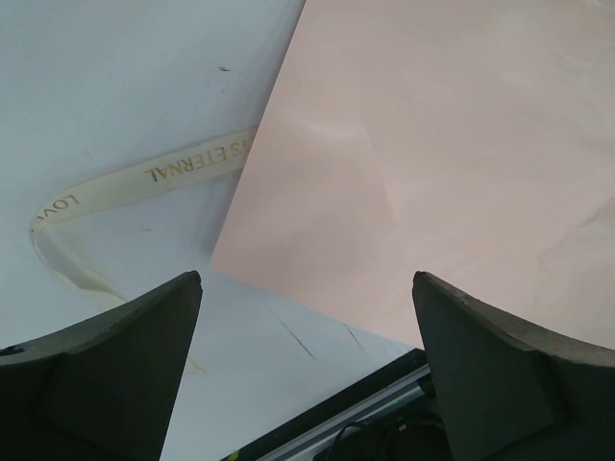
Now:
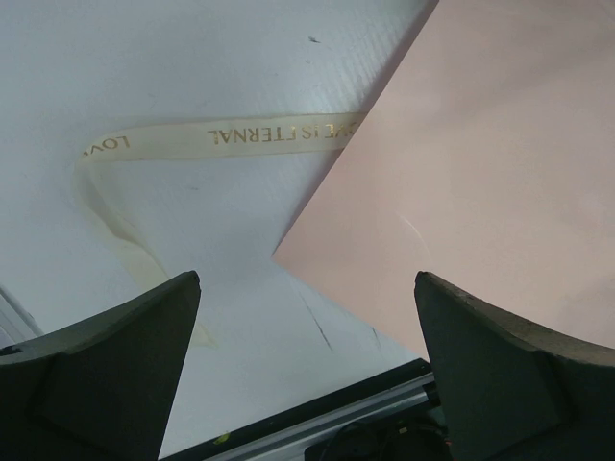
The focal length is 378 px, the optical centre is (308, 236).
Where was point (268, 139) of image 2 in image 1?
[202, 165]
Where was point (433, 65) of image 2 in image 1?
[346, 64]
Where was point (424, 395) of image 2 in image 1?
[419, 389]
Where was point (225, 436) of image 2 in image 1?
[234, 454]
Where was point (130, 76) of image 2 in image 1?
[61, 138]
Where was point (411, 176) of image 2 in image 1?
[352, 177]
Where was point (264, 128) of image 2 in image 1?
[195, 155]
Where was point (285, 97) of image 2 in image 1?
[209, 126]
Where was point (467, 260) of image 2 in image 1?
[431, 248]
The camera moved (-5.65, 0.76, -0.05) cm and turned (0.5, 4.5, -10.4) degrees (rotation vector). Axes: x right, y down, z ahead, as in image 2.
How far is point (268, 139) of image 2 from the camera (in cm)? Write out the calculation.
Same point in image 1: (202, 165)
Lens distortion: small
With the camera's turn undone = (202, 165) rotated by (-0.5, -4.5, 10.4) degrees = (184, 146)
Parallax in x = 184 - 268 = -84 px
Pixels from centre = 184 - 308 = -124 px
Depth = (focal length * move right - pixels from centre * move ahead) / parallax = (378 * (-5.65) - (-124) * (-0.05)) / (-84) = (-2135.7 - 6.2) / (-84) = -2141.9 / (-84) = 25.5 cm
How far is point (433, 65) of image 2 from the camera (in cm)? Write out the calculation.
Same point in image 1: (346, 64)
Lens distortion: small
With the camera's turn undone = (346, 64) rotated by (-0.5, -4.5, 10.4) degrees = (346, 76)
Parallax in x = 346 - 433 = -87 px
Pixels from centre = 346 - 308 = 38 px
Depth = (focal length * move right - pixels from centre * move ahead) / parallax = (378 * (-5.65) - 38 * (-0.05)) / (-87) = (-2135.7 - (-1.9)) / (-87) = -2133.8 / (-87) = 24.5 cm
